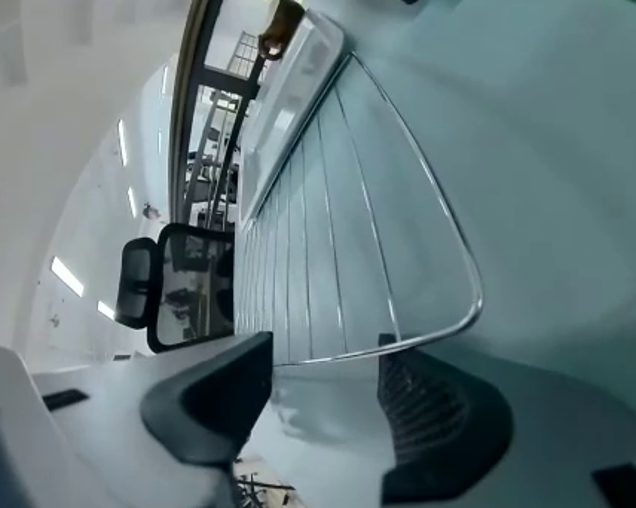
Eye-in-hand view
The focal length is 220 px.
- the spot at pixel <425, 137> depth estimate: 0.092 meters
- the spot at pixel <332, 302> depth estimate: 0.153 meters
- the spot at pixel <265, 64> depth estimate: 0.549 meters
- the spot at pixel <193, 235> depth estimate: 0.881 meters
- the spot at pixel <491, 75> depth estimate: 0.061 meters
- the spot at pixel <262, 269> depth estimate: 0.297 meters
